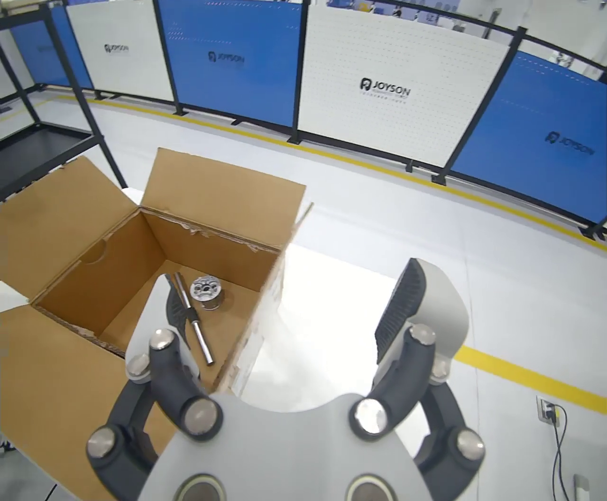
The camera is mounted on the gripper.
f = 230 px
If you stretched a string from the point at <164, 111> straight to the point at <59, 107>, how long would it be?
A) 117 cm
B) 61 cm
-> A
Between the point at <483, 401> and the point at <517, 235>, which is further from where the shot was taken?
A) the point at <483, 401>
B) the point at <517, 235>
-> B
Guess how far the point at <59, 107> is from the lens.
A) 231 cm
B) 464 cm
C) 932 cm
-> A
